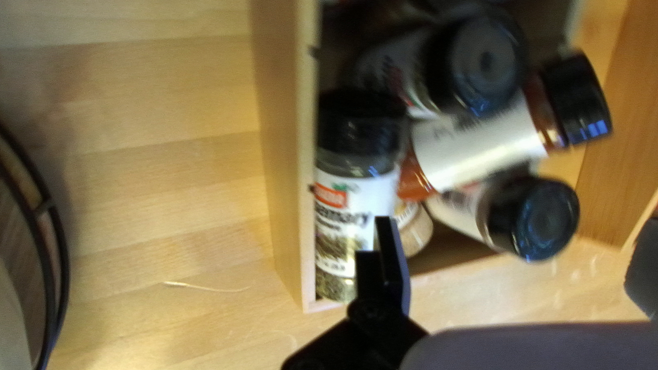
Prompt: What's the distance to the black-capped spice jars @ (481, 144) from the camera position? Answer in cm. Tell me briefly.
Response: From the viewpoint of this photo, the black-capped spice jars @ (481, 144) is 20.5cm away.

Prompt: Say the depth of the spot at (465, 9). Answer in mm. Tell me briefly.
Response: The range from the camera to the spot at (465, 9) is 183mm.

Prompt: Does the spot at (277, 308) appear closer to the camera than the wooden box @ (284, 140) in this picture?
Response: No.

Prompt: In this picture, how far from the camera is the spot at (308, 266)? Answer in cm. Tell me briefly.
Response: The range from the camera to the spot at (308, 266) is 21.4cm.

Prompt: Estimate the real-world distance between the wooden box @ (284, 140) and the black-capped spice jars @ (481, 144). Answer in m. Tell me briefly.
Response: Straight-line distance, the wooden box @ (284, 140) to the black-capped spice jars @ (481, 144): 0.095m.

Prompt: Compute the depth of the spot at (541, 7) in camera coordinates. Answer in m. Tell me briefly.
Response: Along the camera's viewing axis, the spot at (541, 7) is 0.221m out.

